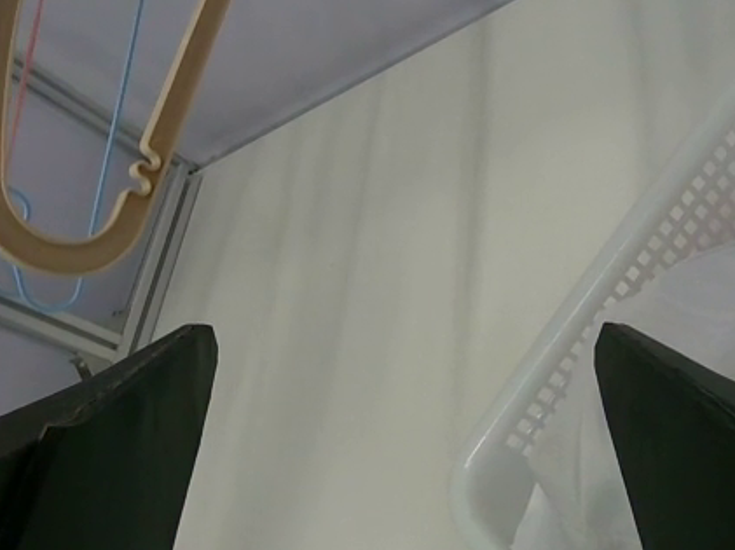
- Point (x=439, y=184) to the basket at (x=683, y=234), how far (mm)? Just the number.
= 321
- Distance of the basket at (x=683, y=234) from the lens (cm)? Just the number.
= 38
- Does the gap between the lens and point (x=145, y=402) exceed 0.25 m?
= No.
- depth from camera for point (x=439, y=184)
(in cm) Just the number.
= 67
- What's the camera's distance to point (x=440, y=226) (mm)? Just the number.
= 647
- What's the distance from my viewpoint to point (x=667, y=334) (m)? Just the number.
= 0.25
